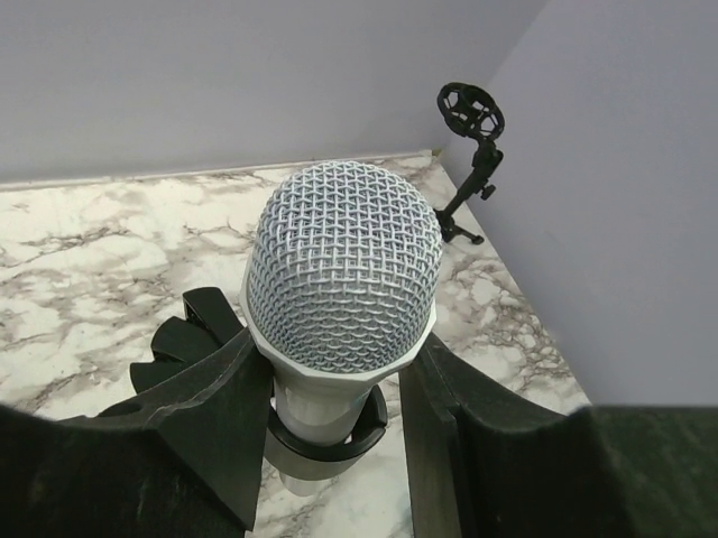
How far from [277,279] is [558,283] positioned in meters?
0.675

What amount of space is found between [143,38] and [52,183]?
8.24 inches

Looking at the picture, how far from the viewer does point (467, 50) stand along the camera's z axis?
2.058 feet

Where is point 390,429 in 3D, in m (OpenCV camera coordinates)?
(0.033, 0.178, 0.501)

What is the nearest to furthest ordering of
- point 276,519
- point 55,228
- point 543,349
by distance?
1. point 276,519
2. point 55,228
3. point 543,349

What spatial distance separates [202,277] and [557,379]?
19.97 inches

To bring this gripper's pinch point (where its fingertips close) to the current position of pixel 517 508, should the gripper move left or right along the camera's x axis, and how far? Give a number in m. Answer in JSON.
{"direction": "right", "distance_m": 0.024}

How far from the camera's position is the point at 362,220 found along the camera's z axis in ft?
0.310

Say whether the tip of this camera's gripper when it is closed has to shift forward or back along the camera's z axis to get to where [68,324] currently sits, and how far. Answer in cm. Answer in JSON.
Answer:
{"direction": "forward", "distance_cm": 28.5}

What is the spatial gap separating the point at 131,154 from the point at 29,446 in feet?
1.889

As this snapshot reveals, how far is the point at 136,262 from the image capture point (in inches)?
19.37

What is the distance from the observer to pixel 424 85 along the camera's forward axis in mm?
653

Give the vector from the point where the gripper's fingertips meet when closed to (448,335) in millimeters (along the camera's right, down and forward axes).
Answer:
(124, 65, 452)

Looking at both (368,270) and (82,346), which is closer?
(368,270)

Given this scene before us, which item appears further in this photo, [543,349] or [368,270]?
[543,349]

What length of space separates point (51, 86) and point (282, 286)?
18.59 inches

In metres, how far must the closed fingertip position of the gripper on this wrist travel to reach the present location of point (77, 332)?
0.399

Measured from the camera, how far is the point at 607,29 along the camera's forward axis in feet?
1.813

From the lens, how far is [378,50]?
558 mm

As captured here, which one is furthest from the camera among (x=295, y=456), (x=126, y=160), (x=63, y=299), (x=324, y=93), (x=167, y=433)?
(x=324, y=93)

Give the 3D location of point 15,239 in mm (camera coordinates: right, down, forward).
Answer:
(-365, -37, 457)

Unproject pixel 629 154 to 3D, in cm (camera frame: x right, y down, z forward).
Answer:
(34.6, -15.6, 56.2)

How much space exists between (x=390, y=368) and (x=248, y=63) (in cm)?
49.0

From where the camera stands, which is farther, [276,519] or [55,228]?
[55,228]

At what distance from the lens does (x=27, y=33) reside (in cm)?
37.7

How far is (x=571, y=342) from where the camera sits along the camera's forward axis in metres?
0.684

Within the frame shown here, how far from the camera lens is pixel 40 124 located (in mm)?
453
